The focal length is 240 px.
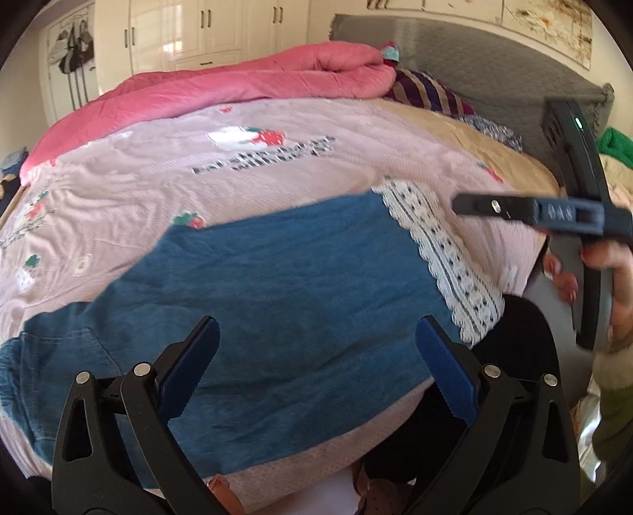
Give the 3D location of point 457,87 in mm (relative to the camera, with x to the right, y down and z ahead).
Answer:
(779, -909, 939)

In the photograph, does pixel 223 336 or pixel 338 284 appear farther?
pixel 338 284

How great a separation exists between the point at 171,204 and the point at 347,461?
349 millimetres

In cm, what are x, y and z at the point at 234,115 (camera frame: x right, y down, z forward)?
(-20.3, -34.1, 51.0)

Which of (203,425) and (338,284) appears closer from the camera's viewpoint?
(203,425)

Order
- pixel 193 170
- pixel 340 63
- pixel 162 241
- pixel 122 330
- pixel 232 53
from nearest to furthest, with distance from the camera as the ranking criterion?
pixel 122 330 < pixel 162 241 < pixel 193 170 < pixel 340 63 < pixel 232 53

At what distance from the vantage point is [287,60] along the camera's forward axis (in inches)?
33.67

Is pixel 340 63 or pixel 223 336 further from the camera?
pixel 340 63

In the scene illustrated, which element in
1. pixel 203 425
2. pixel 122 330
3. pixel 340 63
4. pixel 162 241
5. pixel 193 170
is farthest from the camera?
pixel 340 63

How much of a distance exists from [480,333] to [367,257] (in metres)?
0.137

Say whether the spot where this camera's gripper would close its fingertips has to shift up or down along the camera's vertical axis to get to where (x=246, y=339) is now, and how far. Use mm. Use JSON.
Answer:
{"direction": "down", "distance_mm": 27}

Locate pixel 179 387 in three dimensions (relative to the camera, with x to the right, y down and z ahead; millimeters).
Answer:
(-48, 47, 66)

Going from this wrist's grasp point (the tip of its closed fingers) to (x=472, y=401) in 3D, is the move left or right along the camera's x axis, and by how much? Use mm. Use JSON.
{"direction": "right", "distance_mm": 49}

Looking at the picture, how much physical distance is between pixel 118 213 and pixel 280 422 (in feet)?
1.104

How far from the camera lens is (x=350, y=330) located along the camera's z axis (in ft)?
0.575

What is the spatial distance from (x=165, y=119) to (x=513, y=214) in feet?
2.470

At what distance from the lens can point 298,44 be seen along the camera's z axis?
205.4 cm

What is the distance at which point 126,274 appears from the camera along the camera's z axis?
17.3cm

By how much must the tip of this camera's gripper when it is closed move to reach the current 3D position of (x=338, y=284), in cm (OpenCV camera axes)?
(1.9, -0.9, 6.8)

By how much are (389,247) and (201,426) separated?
0.710ft

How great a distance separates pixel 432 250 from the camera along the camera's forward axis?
228 mm

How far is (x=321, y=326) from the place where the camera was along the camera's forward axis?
0.576 feet

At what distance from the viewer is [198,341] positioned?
8.5cm

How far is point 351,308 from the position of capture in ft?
0.613

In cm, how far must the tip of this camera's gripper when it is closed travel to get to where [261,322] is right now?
6.0

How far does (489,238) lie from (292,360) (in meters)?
0.296

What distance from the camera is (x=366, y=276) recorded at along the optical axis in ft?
0.674
